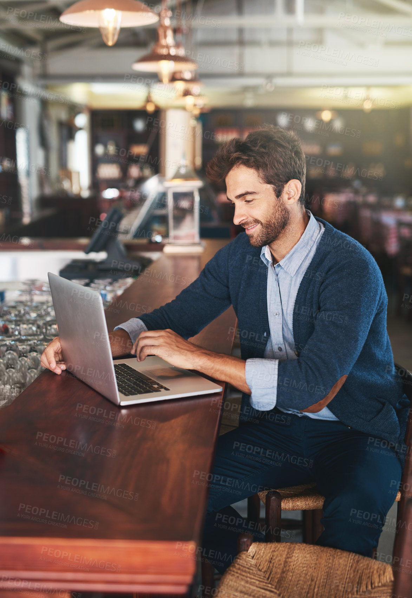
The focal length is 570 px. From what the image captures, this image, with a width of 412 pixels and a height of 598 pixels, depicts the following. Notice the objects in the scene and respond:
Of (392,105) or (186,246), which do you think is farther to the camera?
(392,105)

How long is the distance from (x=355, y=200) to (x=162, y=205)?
613 centimetres

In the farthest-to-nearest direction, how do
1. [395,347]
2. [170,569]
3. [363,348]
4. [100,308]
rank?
[395,347] → [363,348] → [100,308] → [170,569]

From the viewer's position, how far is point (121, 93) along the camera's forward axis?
48.3 feet

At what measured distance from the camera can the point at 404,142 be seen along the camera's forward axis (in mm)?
15297

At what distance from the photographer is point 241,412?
2.04 meters

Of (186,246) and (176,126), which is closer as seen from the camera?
(186,246)

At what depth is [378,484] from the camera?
5.15ft

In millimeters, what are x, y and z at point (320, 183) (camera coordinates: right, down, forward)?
(3212, -3242, 15883)

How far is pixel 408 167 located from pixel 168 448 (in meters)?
15.7

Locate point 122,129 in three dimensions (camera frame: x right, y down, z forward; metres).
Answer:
(-2.25, -4.56, 15.23)

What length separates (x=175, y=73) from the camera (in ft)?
14.9

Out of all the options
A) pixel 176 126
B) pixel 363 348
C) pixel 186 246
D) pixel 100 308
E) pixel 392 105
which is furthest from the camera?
pixel 392 105

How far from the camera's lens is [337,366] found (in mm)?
1565

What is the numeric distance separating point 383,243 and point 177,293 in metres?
5.82

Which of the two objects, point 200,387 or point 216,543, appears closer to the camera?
point 200,387

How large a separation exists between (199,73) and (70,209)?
381cm

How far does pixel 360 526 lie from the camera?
1.50 meters

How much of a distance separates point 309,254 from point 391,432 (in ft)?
2.00

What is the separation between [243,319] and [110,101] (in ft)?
47.7

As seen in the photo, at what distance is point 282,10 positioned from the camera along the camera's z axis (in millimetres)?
9148

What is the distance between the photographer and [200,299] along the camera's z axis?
6.88 feet

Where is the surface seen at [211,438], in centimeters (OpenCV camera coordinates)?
(1, 31, 124)
